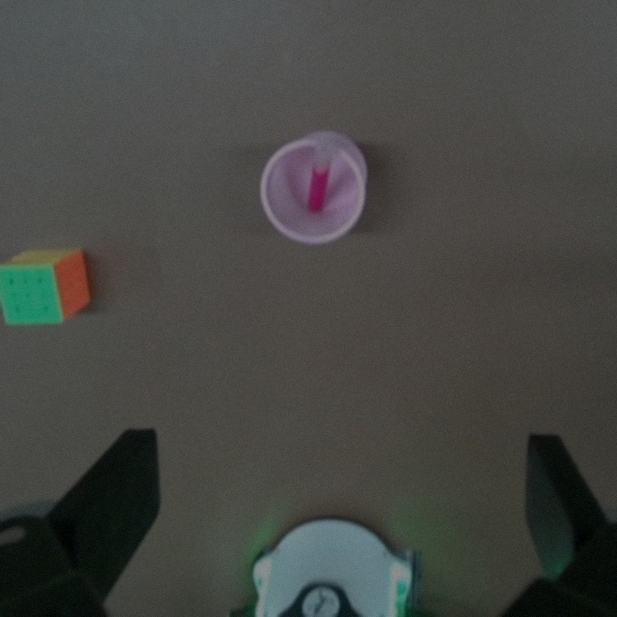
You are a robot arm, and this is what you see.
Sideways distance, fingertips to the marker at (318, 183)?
5.1 centimetres left
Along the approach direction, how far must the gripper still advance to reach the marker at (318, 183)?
44.0 centimetres
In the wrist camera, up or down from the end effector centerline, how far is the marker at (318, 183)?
7.3 centimetres up
